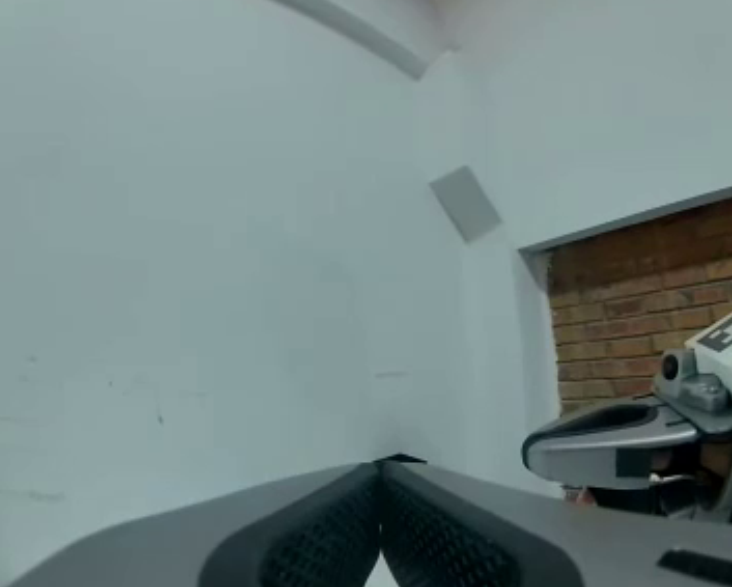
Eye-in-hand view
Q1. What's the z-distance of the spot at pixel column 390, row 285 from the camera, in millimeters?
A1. Around 830 millimeters.

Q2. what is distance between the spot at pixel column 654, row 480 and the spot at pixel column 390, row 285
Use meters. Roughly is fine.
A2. I get 0.73 meters.

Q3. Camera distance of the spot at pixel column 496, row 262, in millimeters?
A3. I'd say 985 millimeters.

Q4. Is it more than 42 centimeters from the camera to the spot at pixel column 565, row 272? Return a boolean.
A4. true

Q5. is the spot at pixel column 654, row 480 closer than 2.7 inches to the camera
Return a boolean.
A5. false

